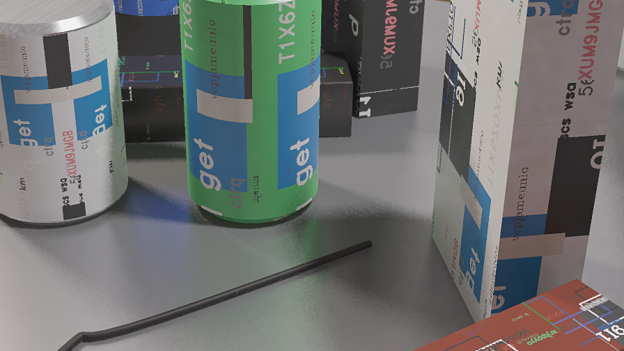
Which is the far one, pixel x=514, y=207 or pixel x=297, y=154? Return JSON.
Answer: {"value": "pixel x=297, y=154"}
What's the camera depth reading for pixel x=560, y=309 (cm)? Return JSON.
Answer: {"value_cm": 43.0}
For the log: distance between pixel x=83, y=35 and pixel x=297, y=154 (cm)? Return JSON.
Answer: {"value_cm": 11.9}
Given pixel x=83, y=35 and pixel x=531, y=300, return the one farther from the camera. Return JSON.
Answer: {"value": "pixel x=83, y=35"}
